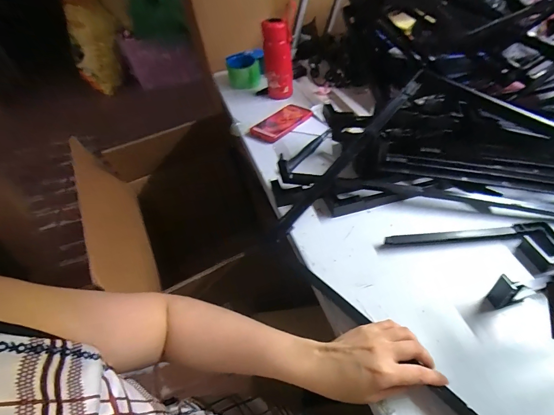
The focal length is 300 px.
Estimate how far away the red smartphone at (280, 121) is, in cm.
74.8
